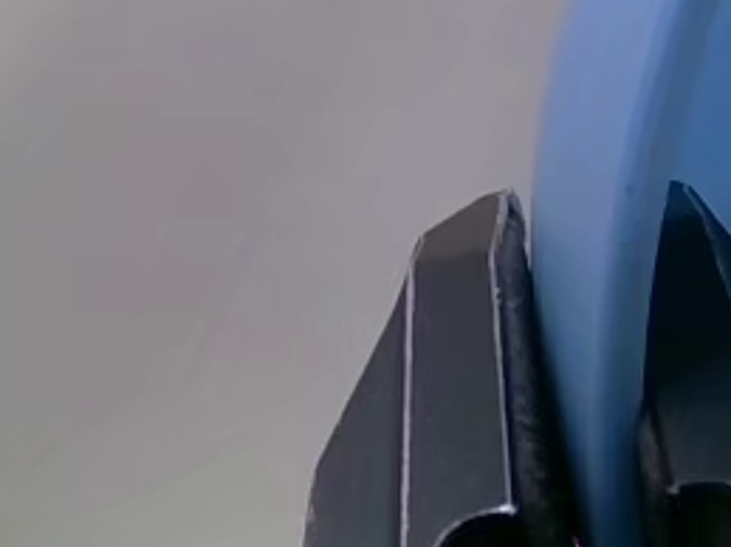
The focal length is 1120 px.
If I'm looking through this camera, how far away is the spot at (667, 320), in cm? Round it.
~7 centimeters
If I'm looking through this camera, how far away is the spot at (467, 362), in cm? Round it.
~7 centimeters
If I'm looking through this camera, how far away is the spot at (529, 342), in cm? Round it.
~8 centimeters
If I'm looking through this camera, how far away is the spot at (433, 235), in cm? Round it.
~9 centimeters
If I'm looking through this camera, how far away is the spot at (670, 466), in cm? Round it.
~6 centimeters
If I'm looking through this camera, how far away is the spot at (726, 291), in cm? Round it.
~7 centimeters
